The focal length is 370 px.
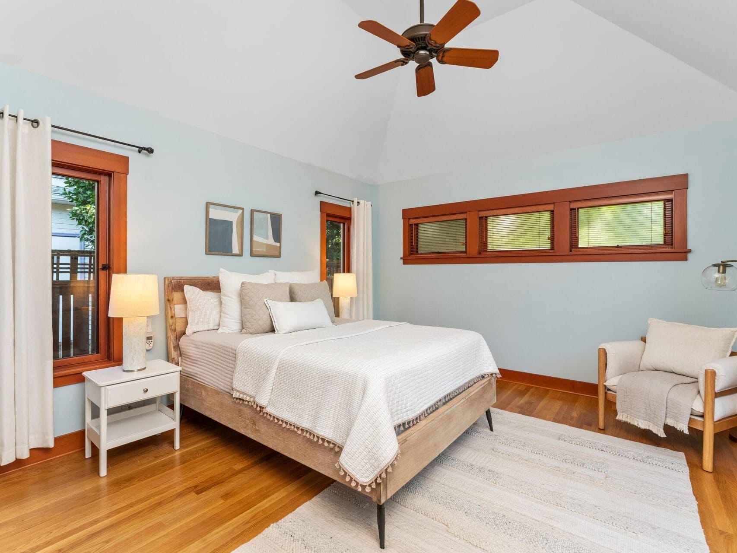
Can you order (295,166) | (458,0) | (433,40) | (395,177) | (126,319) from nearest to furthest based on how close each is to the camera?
(458,0)
(433,40)
(126,319)
(295,166)
(395,177)

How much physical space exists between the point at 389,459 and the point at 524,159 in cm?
362

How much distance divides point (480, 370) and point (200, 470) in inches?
79.1

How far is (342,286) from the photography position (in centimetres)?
432

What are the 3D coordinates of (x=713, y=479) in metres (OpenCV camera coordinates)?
(2.06, 1.21, 2.20)

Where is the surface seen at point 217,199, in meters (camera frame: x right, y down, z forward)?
(-1.42, -0.72, 3.47)

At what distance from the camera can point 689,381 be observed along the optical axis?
258 centimetres

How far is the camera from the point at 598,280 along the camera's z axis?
368 centimetres

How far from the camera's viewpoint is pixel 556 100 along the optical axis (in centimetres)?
352

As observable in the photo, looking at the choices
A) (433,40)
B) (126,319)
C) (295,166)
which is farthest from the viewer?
(295,166)

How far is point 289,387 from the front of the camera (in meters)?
2.07

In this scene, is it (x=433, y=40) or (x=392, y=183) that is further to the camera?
(x=392, y=183)

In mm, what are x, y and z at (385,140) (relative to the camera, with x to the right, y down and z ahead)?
(214, -1756, 4750)

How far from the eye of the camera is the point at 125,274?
2.44m

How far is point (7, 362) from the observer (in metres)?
2.20

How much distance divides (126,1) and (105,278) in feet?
6.11

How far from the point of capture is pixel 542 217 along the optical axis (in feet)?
13.3

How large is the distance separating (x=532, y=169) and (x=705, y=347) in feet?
7.41

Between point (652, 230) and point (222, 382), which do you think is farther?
point (652, 230)

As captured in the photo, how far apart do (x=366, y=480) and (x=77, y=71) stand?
3.14 metres

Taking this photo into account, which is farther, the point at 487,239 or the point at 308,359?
the point at 487,239

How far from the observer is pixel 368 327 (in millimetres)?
3113

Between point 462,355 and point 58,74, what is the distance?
3.30m
